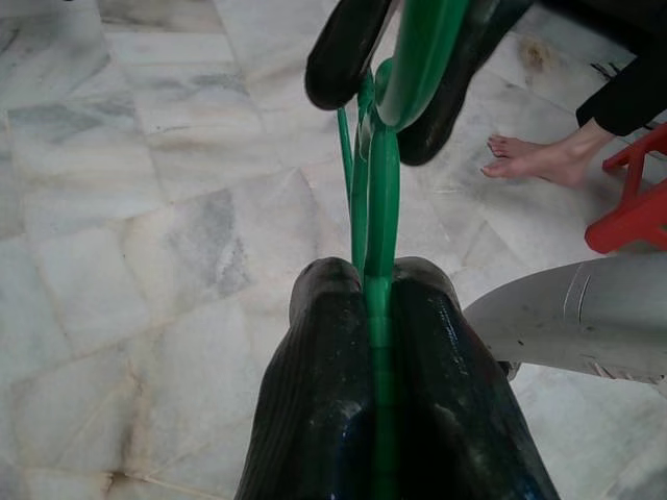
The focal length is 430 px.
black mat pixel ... No black mat visible
